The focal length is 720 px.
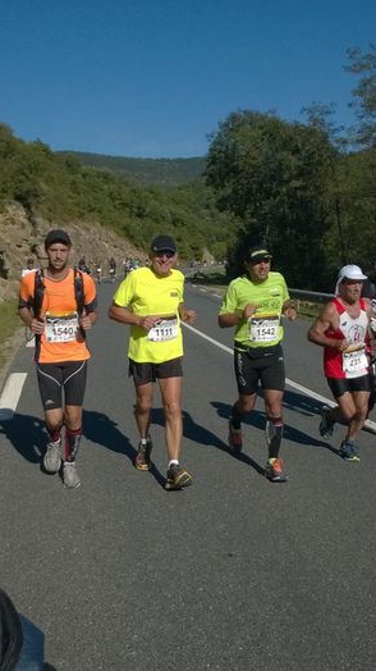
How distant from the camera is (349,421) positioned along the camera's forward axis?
7.25 meters

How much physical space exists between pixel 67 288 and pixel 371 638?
4071mm

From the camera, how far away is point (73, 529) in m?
5.13

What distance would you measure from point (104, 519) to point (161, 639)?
187cm

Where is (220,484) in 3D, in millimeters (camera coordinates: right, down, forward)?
(284, 1297, 6186)

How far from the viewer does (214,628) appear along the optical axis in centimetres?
364

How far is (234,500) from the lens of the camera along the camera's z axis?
5.75 metres

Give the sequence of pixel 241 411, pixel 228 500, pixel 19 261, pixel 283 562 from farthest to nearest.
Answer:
pixel 19 261 > pixel 241 411 > pixel 228 500 > pixel 283 562

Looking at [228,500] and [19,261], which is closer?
[228,500]

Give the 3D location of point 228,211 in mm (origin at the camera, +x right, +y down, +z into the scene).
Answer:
(3534, -10782, 63289)

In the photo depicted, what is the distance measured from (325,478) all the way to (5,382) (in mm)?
6838

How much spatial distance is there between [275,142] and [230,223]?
723 inches

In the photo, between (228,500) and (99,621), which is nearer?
(99,621)

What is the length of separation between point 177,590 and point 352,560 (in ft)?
3.93

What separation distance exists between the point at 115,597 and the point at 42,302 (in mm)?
3098

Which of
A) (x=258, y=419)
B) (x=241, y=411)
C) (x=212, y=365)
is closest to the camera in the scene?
(x=241, y=411)

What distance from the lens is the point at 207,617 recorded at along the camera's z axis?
3746mm

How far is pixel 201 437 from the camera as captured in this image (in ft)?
26.1

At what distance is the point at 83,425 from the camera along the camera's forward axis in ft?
28.0

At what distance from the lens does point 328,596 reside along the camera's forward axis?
4.01m

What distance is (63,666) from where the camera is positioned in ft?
10.9

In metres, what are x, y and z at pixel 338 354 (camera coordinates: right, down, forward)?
(1.51, 0.19, 7.19)

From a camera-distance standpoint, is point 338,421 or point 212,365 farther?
point 212,365
